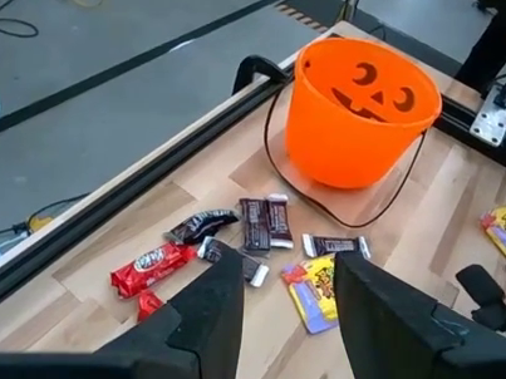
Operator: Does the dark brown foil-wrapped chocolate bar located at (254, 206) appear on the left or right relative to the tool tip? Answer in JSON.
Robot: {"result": "left"}
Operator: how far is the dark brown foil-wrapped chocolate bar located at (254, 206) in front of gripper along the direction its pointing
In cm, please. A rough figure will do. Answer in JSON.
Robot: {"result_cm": 36}
